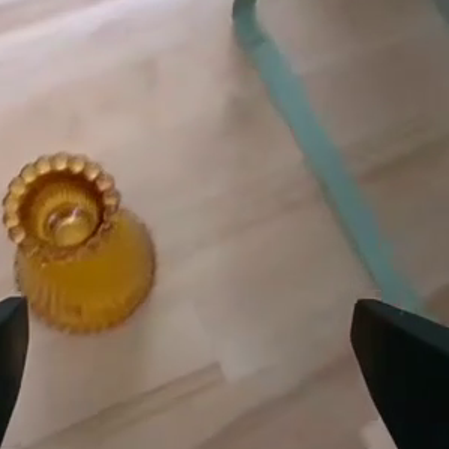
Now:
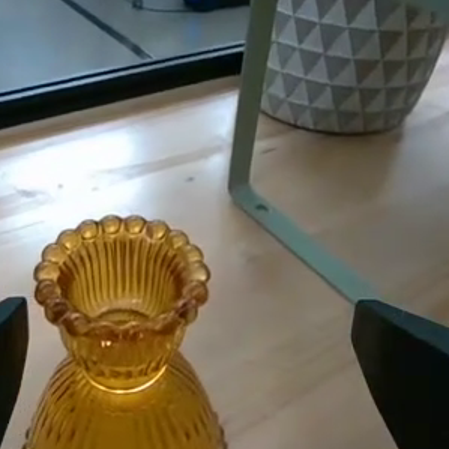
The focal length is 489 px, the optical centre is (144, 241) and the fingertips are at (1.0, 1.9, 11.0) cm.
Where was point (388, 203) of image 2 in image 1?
[385, 46]
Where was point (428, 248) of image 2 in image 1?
[400, 106]
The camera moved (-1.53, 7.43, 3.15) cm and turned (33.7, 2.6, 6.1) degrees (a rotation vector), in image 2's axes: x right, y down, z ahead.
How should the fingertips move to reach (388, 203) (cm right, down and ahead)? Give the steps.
Same point in image 1: (385, 46)
Lens distortion: small
With the camera's turn undone = (385, 46) rotated by (-33.7, -2.6, -6.1) degrees = (338, 323)
Shift in y = 323 - 203 = 120 px
Pixels from centre = 323 - 241 = 82 px
Depth = (focal length * move down - pixels from centre * move ahead) / shift = (489 * 7.43 - 82 * 3.15) / 120 = (3633.27 - 258.3) / 120 = 3374.97 / 120 = 28.1 cm
Right of the camera: about 14.2 cm
Down from the camera: about -2.2 cm
From the fingertips = (right, down, depth) - fingertips = (14.2, -2.2, 28.1) - (1.0, 1.9, 11.0) = (13.2, -4.1, 17.1) cm
Between the fingers? no
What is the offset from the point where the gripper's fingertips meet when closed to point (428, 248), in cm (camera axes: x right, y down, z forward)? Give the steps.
Same point in image 1: (400, 106)
Lens distortion: small
With the camera's turn undone = (400, 106) rotated by (-33.7, -2.6, -6.1) degrees = (372, 376)
Shift in y = 376 - 248 = 128 px
Pixels from centre = 376 - 241 = 135 px
Depth = (focal length * move down - pixels from centre * move ahead) / shift = (489 * 7.43 - 135 * 3.15) / 128 = (3633.27 - 425.25) / 128 = 3208.02 / 128 = 25.1 cm
Right of the camera: about 14.8 cm
Down from the camera: about 0.4 cm
From the fingertips = (right, down, depth) - fingertips = (14.8, 0.4, 25.1) - (1.0, 1.9, 11.0) = (13.8, -1.5, 14.1) cm
Between the fingers? no
